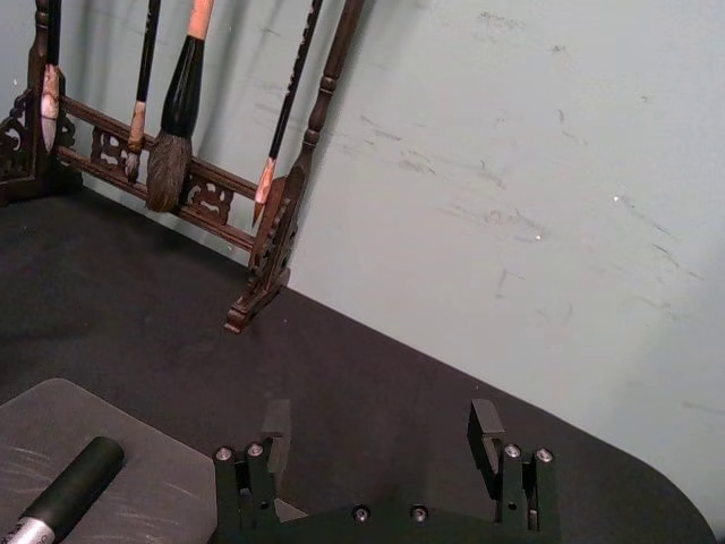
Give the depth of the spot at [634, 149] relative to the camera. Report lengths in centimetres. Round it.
32
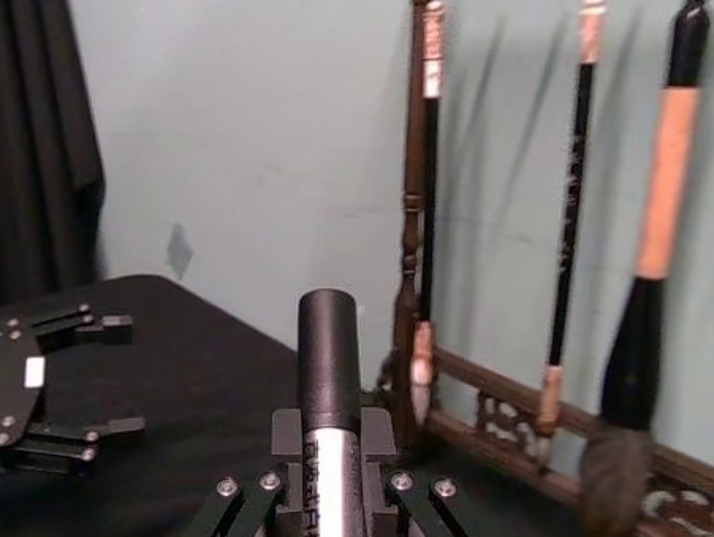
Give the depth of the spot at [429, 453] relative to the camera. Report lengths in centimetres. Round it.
48
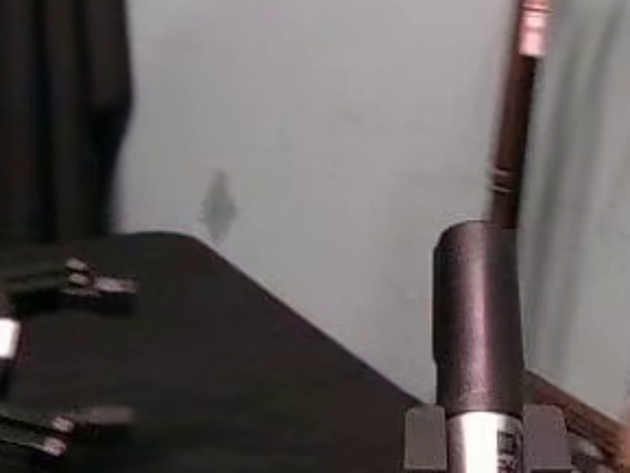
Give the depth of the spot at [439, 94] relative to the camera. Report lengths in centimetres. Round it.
56
